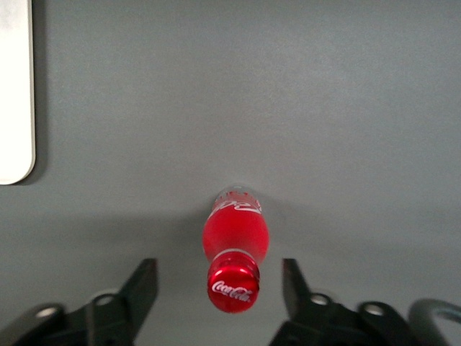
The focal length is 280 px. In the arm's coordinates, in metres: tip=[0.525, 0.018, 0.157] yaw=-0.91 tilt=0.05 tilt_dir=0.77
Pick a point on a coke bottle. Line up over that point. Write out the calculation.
Coke bottle: pixel (235, 254)
Going straight down, the gripper lands at: (216, 268)
Offset right in the image ≈ 0.011 m
Offset up in the image ≈ 0.007 m
Image right, in the arm's axes = (cos(yaw), sin(yaw)) = (cos(-0.91), sin(-0.91)) = (0.614, -0.790)
Image up, in the arm's axes = (-sin(yaw), cos(yaw)) = (0.790, 0.614)
Move = offset right · image right + offset up · image up = 0.011 · (0.614, -0.790) + 0.007 · (0.790, 0.614) = (0.012, -0.004) m
Goal = tip + move = (0.525, 0.018) + (0.012, -0.004) = (0.537, 0.014) m
Distance to move = √(0.012² + (-0.004)²) = 0.013 m
Lined up to begin with (within 0.02 m)? 0.013 < 0.02, so yes
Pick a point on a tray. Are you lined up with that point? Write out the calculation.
Tray: pixel (14, 94)
Going straight down, the gripper lands at: (216, 268)
Offset right in the image ≈ -0.234 m
Offset up in the image ≈ 0.134 m
Image right, in the arm's axes = (cos(yaw), sin(yaw)) = (cos(-0.91), sin(-0.91)) = (0.614, -0.790)
Image up, in the arm's axes = (-sin(yaw), cos(yaw)) = (0.790, 0.614)
Move = offset right · image right + offset up · image up = -0.234 · (0.614, -0.790) + 0.134 · (0.790, 0.614) = (-0.038, 0.267) m
Goal = tip + move = (0.525, 0.018) + (-0.038, 0.267) = (0.487, 0.285) m
Distance to move = √((-0.038)² + 0.267²) = 0.270 m
Lined up (within 0.02 m)? 0.270 ≥ 0.02, so no
